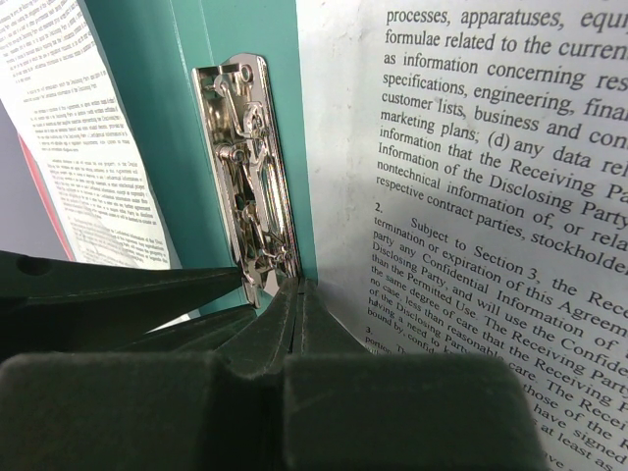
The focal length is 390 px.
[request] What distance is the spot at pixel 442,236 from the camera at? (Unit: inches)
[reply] About 3.8 in
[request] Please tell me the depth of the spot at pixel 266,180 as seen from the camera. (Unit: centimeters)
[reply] About 14.1 cm
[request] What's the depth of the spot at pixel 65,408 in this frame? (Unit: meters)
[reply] About 0.031 m
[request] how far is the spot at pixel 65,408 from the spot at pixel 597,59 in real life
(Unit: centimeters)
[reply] About 8.6 cm
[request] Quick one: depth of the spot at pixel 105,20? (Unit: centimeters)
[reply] About 17.5 cm
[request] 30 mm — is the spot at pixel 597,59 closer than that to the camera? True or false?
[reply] False
